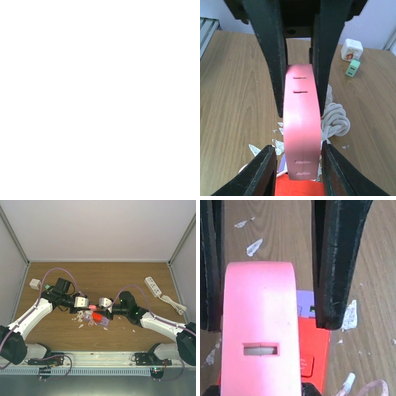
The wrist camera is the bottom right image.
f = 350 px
Between the pink socket bar @ column 263, row 332 and pixel column 347, row 354, the more distant from the lens is pixel column 347, row 354.
Of pixel column 206, row 367 and pixel column 255, row 219, the more distant from the viewpoint is pixel column 255, row 219.
In the real scene, pixel column 282, row 281 and the pink socket bar @ column 263, row 332 are separated by 0.6 inches, point to point.
